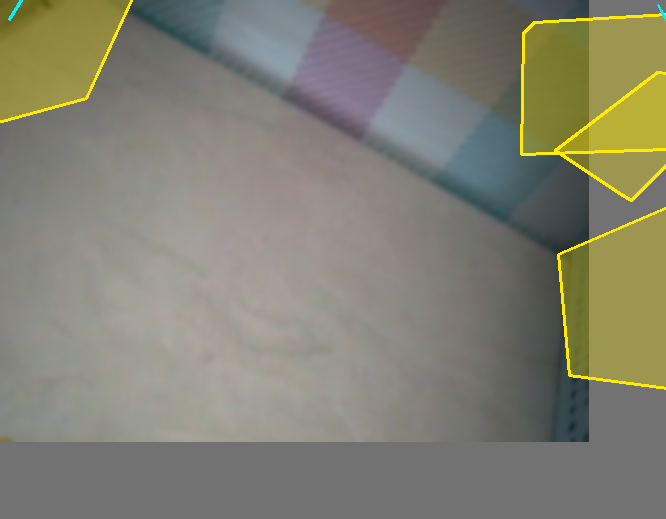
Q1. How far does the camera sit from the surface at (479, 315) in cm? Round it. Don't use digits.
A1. forty-six centimetres

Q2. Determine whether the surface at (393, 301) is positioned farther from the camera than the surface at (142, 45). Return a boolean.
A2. false

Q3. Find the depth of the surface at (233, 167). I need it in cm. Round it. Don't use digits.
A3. forty-six centimetres

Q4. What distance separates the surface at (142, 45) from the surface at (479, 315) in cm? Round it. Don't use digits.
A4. thirty-seven centimetres

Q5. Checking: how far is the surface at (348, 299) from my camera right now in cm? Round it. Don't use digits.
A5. forty-two centimetres

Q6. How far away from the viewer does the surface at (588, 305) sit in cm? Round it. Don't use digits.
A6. forty-seven centimetres

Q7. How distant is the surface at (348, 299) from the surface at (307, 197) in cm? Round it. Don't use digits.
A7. ten centimetres

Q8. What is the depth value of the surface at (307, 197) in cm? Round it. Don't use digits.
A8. forty-seven centimetres

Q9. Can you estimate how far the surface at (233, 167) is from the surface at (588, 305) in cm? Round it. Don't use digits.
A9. thirty-two centimetres

